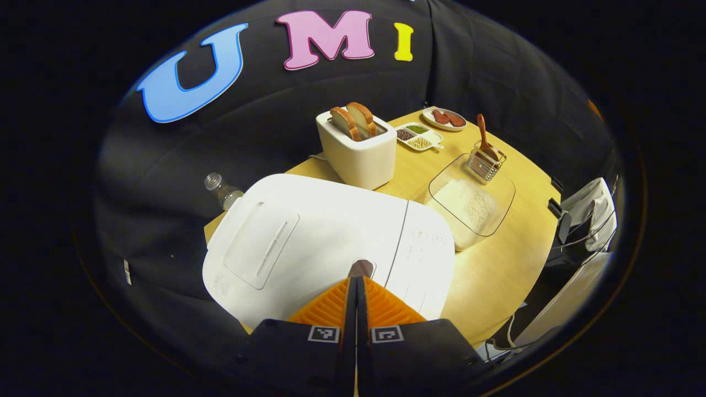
**Question:** Where along the depth axis is the white rice cooker located at (309, 242), counting from the camera? In millimeters, please. Answer in a sentence.
**Answer:** It's about 167 millimeters away.

**Question:** Find which of the wooden bench located at (496, 264) and the dark button located at (361, 268) lies farther from the camera. Answer in a sentence.
**Answer:** The wooden bench lies farther out.

**Question:** What's the camera depth reading for the spot at (456, 311)? In millimeters, please. Tell me briefly.
**Answer:** Around 247 millimeters.

**Question:** Which one is closer up, the spot at (304, 247) or the white toaster located at (358, 151)? Tell me briefly.
**Answer:** The spot at (304, 247), I think.

**Question:** Estimate the camera's range to the spot at (404, 97). In millimeters, please. Answer in a sentence.
**Answer:** It's roughly 714 millimeters from the lens.

**Question:** Which sits further from the lens, the spot at (322, 195) or the spot at (447, 113)? Answer in a sentence.
**Answer:** The spot at (447, 113) is deeper.

